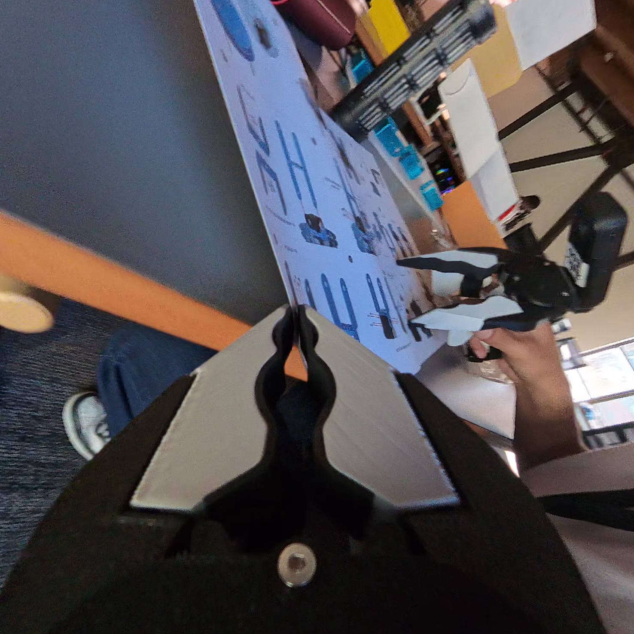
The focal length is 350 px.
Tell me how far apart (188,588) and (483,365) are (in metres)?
0.542

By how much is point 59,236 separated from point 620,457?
0.500 meters

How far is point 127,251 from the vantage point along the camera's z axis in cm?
12.6

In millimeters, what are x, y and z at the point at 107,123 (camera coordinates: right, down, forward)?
(-86, -79, 144)

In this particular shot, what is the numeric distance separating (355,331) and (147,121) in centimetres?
15.8

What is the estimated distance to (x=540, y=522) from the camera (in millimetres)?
60

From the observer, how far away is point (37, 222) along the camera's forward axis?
0.105 meters

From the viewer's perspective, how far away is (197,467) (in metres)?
0.067

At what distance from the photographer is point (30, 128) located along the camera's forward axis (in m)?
0.116

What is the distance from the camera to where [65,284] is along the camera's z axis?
12.4 centimetres

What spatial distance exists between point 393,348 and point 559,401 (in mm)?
282

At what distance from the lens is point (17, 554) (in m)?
0.570

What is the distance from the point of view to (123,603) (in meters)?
0.043

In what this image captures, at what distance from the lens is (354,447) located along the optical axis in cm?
7.3

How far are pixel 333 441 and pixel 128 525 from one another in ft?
0.136

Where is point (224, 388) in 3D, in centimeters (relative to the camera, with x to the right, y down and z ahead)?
(-2.4, 1.9, 8.8)

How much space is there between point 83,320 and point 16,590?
95.1 centimetres

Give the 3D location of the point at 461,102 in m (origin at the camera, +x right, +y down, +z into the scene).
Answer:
(0.363, -0.533, 0.931)
